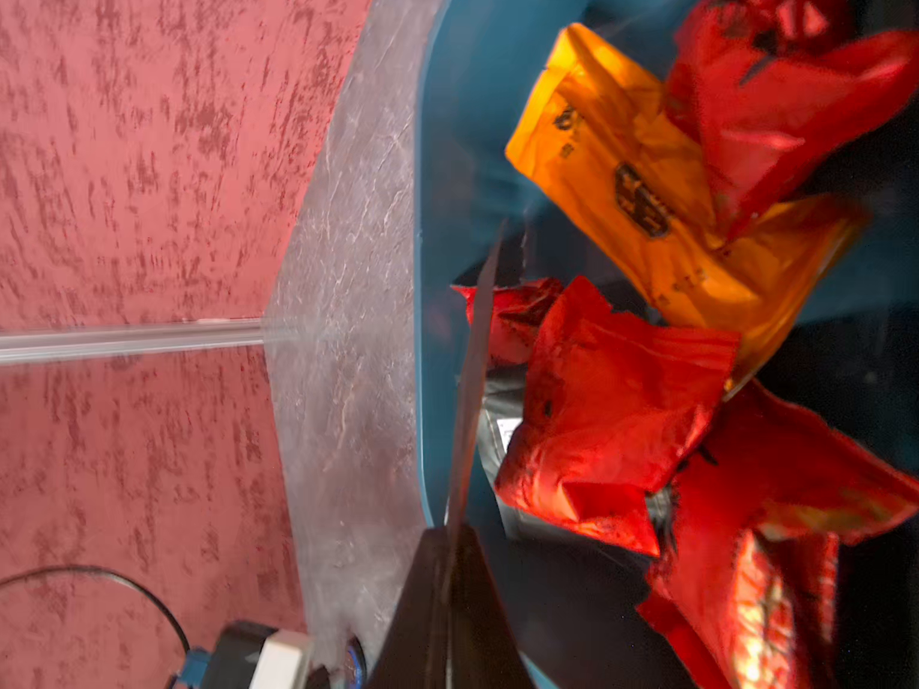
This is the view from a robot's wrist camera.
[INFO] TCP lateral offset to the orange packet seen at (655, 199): right: 6.9 cm
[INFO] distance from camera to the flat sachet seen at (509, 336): 16.0 cm
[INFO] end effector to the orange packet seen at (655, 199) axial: 7.4 cm
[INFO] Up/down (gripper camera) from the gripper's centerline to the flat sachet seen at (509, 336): up
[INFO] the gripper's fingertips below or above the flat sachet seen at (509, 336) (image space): below
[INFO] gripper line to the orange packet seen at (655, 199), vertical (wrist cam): up: 6.1 cm
